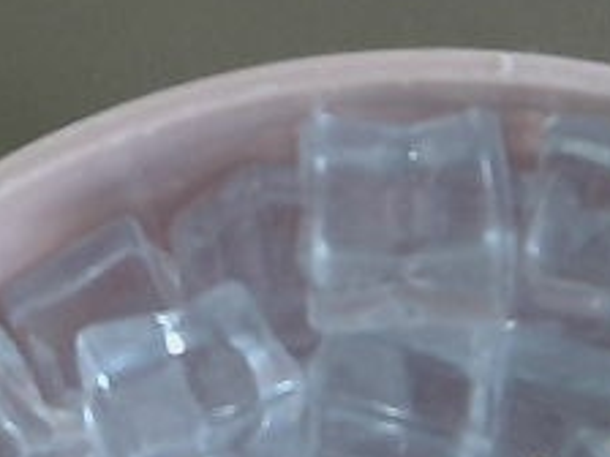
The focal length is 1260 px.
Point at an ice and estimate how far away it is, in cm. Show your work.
Position in the image: (415, 240)
Opposite edges: (306, 222), (513, 212)
Size in pixels = √((513 − 306)² + (222 − 212)²) = 207 px
Actual size ≈ 2.5 cm
Distance = focal length × actual size / size in pixels = 1260 × 2.5 / 207 = 15.2 cm
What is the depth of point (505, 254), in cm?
15.3
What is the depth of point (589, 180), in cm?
14.6
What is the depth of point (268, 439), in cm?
16.6
